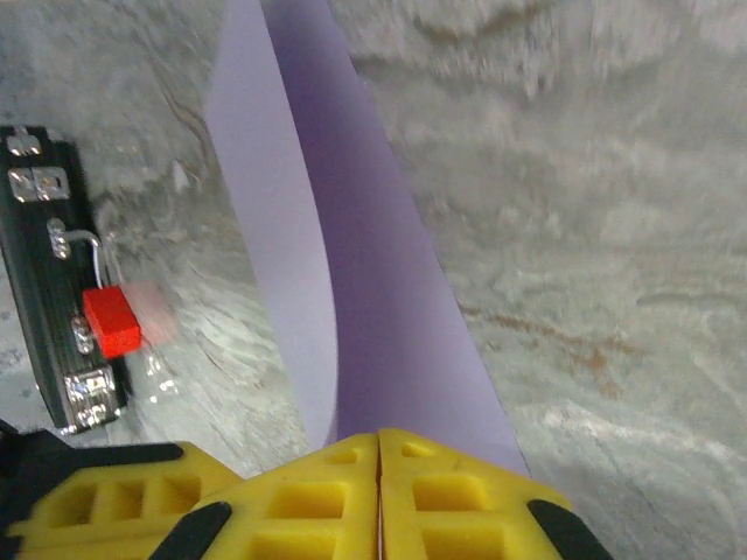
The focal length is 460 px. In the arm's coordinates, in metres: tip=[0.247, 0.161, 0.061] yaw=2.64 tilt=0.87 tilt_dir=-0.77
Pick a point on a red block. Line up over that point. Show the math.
Red block: at (112, 321)
Spot straight below the gripper: (509, 381)
Gap right in the image ≈ -0.373 m
Gap up in the image ≈ -0.067 m (measured in the arm's xy plane; from this camera angle, the point appears above the landing spot)
Image right, in the arm's axes = (cos(yaw), sin(yaw)) = (cos(2.64), sin(2.64)) = (-0.877, 0.481)
Image up, in the arm's axes = (-sin(yaw), cos(yaw)) = (-0.481, -0.877)
Move = gap right × image right + gap up × image up = -0.373 × (-0.877, 0.481) + (-0.067) × (-0.481, -0.877) = (0.359, -0.121) m
Target = tip + move = (0.247, 0.161) + (0.359, -0.121) = (0.606, 0.040) m
Length of the move = √(0.359² + (-0.121)²) = 0.379 m
Lined up before moving (within 0.02 m)? 0.379 ≥ 0.02, so no
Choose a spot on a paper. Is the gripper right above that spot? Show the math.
Paper: at (411, 372)
Spot straight below the gripper: (509, 381)
Gap right in the image ≈ -0.036 m
Gap up in the image ≈ -0.009 m
Image right, in the arm's axes = (cos(yaw), sin(yaw)) = (cos(2.64), sin(2.64)) = (-0.877, 0.481)
Image up, in the arm's axes = (-sin(yaw), cos(yaw)) = (-0.481, -0.877)
Move = gap right × image right + gap up × image up = -0.036 × (-0.877, 0.481) + (-0.009) × (-0.481, -0.877) = (0.036, -0.009) m
Target = tip + move = (0.247, 0.161) + (0.036, -0.009) = (0.283, 0.152) m
Length of the move = √(0.036² + (-0.009)²) = 0.037 m
Lined up (within 0.02 m)? 0.037 ≥ 0.02, so no
